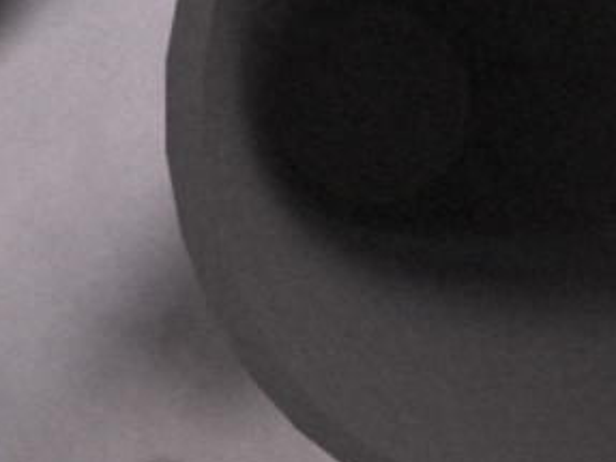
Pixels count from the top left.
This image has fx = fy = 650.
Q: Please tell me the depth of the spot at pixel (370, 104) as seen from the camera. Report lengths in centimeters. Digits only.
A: 16.1
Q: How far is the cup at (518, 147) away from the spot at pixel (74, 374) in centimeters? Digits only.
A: 13.2
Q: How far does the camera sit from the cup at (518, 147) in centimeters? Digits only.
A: 14.0
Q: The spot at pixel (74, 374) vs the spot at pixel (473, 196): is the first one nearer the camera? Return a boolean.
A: False
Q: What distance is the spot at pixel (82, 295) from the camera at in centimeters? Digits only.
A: 16.7
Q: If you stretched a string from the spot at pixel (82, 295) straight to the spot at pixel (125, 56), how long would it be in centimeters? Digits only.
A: 6.5
